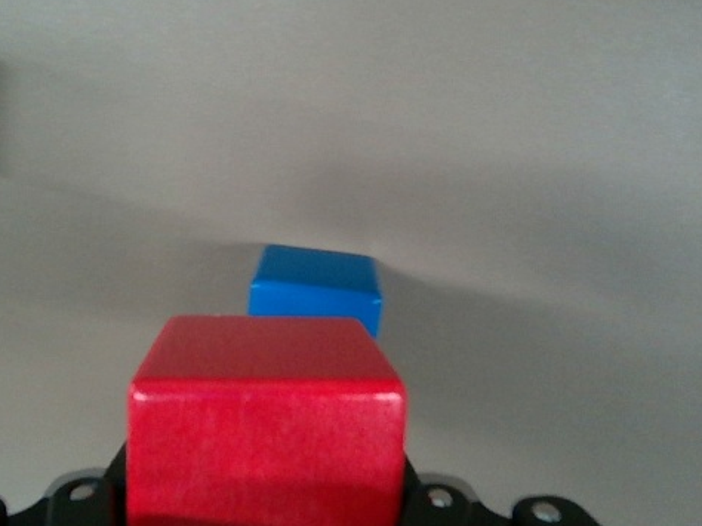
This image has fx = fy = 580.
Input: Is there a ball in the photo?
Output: No, there's no ball.
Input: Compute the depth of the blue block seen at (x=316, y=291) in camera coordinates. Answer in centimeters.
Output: 21.4 cm
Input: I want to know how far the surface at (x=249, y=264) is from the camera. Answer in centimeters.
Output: 25.7 cm
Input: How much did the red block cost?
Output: I can't tell the red block's price from the photo.
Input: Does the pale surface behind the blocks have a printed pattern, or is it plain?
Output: Plain, with soft shadows
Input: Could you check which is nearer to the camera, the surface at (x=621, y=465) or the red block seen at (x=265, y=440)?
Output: The red block seen at (x=265, y=440)
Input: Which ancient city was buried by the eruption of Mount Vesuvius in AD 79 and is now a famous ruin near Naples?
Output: The city was Pompeii.
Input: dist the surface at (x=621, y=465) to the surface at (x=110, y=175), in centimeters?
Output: 27.9 cm
